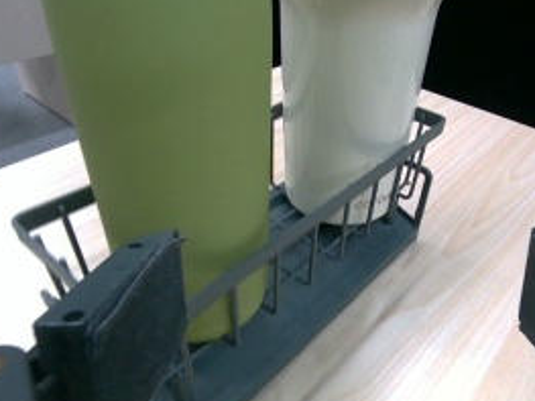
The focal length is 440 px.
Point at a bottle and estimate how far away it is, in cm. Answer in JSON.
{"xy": [161, 39], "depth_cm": 11.8}
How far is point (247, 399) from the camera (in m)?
0.233
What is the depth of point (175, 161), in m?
0.140
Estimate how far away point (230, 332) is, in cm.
21.3
